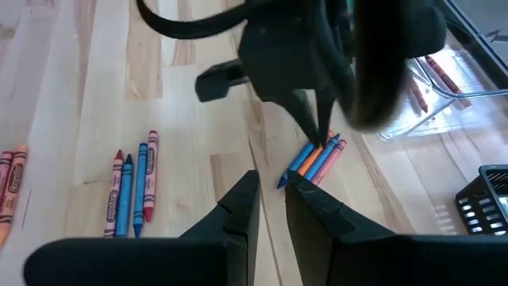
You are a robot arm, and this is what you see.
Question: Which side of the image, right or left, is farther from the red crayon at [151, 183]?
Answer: right

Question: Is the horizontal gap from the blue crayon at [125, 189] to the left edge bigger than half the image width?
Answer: no

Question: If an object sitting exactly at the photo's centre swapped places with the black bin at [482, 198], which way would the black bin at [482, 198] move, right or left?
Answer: left

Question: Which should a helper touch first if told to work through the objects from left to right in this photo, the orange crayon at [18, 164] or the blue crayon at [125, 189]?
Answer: the orange crayon

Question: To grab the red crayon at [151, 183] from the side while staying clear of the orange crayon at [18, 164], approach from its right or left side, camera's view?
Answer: right

